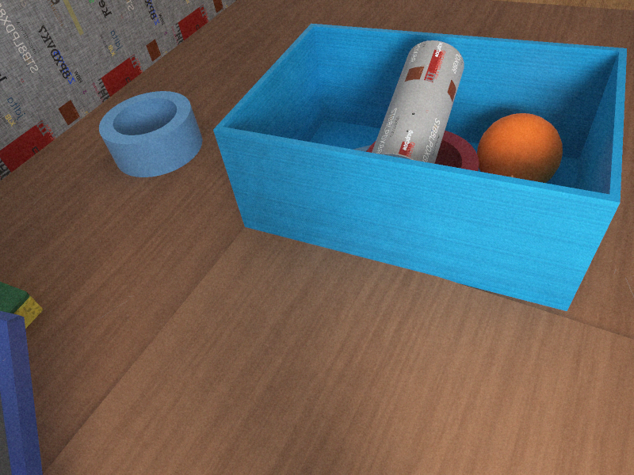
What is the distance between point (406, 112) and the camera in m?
0.392

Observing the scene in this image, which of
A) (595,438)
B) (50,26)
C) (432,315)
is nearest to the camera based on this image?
(595,438)

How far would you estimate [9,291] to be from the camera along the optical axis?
1.392 ft

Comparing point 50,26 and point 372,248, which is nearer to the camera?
point 372,248

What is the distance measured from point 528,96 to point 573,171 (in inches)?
3.54

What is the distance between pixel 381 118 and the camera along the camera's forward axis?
55.8 cm

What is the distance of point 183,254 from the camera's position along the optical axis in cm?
47.0

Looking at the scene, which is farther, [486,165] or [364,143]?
[364,143]

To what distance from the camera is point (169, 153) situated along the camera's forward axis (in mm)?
546

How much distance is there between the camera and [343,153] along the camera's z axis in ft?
1.169

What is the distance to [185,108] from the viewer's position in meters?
0.564

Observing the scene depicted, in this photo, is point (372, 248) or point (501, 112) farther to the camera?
point (501, 112)

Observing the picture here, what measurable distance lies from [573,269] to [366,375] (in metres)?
0.170

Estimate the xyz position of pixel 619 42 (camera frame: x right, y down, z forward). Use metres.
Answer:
(0.408, -0.264, 0.643)

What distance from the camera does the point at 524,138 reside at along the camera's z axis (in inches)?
16.48

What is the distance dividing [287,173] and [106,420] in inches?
9.35

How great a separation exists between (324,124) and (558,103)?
0.257 meters

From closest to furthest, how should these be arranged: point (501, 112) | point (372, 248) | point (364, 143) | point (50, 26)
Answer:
point (372, 248) < point (501, 112) < point (364, 143) < point (50, 26)

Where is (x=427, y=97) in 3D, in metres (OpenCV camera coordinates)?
(0.092, -0.116, 0.396)

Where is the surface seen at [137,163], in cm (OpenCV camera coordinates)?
(-20.6, -8.5, 54.6)

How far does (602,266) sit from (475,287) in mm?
110

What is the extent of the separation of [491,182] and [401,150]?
0.082m

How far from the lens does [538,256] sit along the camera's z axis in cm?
35.1
